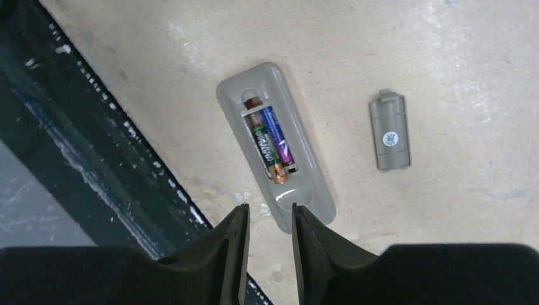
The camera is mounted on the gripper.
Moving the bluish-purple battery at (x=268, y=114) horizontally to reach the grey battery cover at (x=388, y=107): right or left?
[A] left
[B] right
[B] right

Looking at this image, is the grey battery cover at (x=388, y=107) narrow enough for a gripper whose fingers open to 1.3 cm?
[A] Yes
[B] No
[B] No

